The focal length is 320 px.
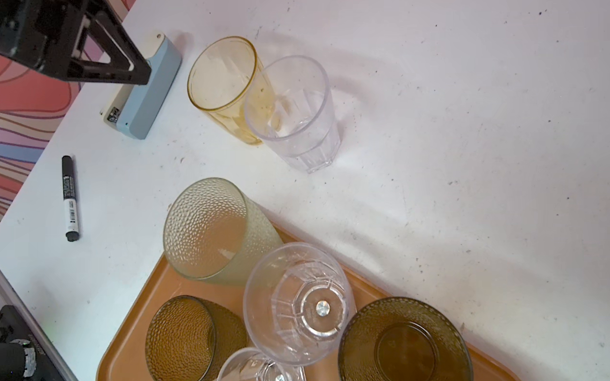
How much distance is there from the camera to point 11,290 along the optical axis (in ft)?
1.532

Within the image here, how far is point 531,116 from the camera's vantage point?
31.6 cm

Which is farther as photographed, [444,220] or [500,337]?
[444,220]

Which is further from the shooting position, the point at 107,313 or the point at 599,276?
the point at 107,313

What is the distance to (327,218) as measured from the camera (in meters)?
0.344

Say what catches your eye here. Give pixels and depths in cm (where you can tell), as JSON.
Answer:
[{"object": "black marker", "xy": [69, 197], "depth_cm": 47.5}, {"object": "olive-brown glass", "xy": [404, 363]}]

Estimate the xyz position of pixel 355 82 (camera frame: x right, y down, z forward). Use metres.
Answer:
(0.057, -0.115, 0.392)

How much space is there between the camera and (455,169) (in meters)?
0.320

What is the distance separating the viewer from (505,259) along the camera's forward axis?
0.280 metres

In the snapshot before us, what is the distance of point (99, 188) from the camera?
47.7 centimetres

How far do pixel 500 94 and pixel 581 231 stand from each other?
0.137 m

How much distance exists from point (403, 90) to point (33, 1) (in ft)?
1.044

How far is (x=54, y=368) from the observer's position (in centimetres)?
38.4

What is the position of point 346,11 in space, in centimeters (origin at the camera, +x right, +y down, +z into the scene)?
(5.1, -20.9, 43.3)

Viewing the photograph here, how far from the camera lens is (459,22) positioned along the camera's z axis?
37.5 cm

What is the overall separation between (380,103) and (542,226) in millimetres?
189

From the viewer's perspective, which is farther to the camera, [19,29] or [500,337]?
[500,337]

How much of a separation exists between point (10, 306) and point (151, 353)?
0.358 meters
